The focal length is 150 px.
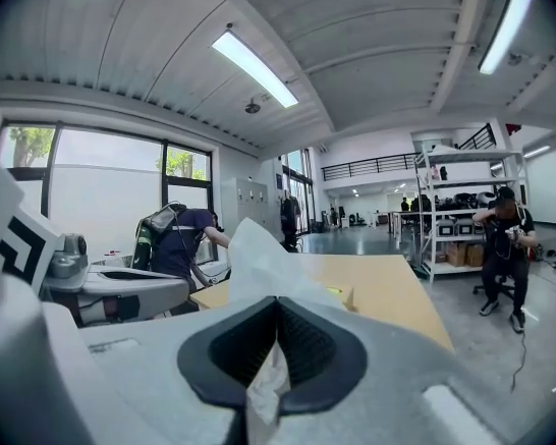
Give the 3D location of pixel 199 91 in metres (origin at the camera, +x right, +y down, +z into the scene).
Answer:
(-0.976, -1.614, 1.424)

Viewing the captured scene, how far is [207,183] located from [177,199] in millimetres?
609

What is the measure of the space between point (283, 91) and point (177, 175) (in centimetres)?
198.2

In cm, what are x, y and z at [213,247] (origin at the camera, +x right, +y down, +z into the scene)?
(-119.0, 47.0, 269.3)

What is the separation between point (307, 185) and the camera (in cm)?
465.2

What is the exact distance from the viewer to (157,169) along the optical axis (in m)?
1.912

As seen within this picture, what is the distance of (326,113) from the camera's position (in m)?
1.962

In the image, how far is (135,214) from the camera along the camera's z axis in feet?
5.543

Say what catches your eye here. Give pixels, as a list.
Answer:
- crumpled white paper tissue [254, 249]

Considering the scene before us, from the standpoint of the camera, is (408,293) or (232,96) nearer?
(408,293)

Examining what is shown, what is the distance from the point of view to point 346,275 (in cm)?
79.7

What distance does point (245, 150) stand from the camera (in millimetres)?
2959

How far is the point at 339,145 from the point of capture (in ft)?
14.387

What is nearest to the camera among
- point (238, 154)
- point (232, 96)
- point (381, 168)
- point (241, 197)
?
point (232, 96)

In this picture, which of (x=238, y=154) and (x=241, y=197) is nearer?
(x=241, y=197)

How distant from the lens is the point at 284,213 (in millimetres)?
3478

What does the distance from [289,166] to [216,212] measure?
8.878ft

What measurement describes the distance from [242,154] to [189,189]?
1308 mm
